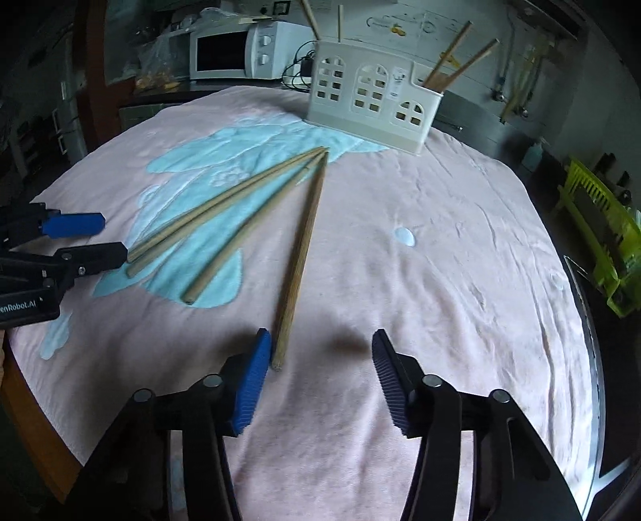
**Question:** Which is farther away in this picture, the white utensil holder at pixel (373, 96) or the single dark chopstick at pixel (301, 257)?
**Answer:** the white utensil holder

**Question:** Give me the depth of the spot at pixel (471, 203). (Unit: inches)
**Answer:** 10.2 inches

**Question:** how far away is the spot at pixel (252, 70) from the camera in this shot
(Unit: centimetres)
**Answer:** 63.1 centimetres

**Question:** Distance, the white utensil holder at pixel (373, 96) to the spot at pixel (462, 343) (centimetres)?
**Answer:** 32.3 centimetres

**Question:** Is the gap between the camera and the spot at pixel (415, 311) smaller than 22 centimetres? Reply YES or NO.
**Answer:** YES

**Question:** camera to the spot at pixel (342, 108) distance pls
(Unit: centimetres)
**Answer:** 30.6 centimetres

